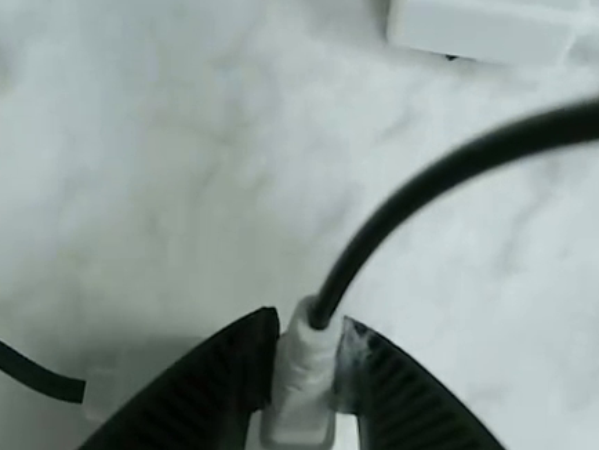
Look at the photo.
What depth would a depth sensor at the camera report for the plug at [297, 389] in centimeters? 12.1 centimetres
What depth would a depth sensor at the camera report for the socket at [487, 3] in centimeters? 18.5 centimetres
What depth would a depth sensor at the camera report for pixel [351, 385] in centimeters? 12.0 centimetres
What depth would a depth sensor at the camera report for pixel [330, 372] in centimeters? 12.0 centimetres
What depth would a depth sensor at the camera report for pixel [69, 418] in centimeters? 17.7 centimetres
